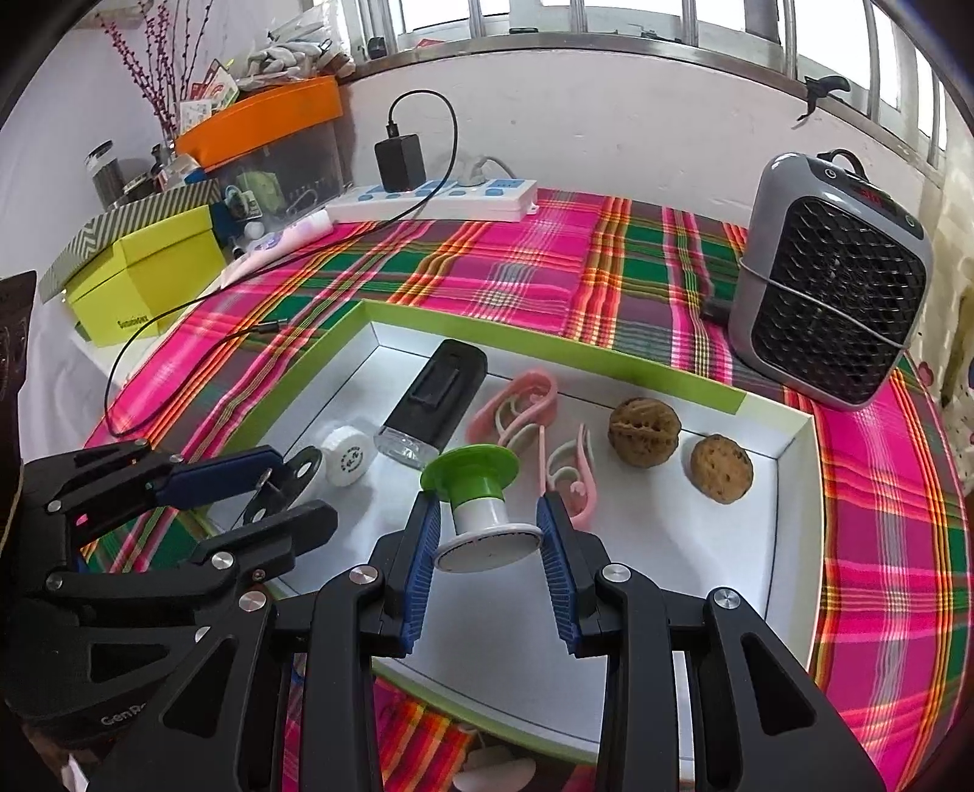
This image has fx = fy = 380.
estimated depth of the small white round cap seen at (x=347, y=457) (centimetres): 15.1
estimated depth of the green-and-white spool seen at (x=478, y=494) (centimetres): 10.9
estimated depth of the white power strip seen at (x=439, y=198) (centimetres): 33.9
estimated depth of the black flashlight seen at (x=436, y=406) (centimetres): 16.0
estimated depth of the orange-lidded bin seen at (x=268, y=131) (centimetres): 32.5
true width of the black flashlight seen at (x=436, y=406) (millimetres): 27
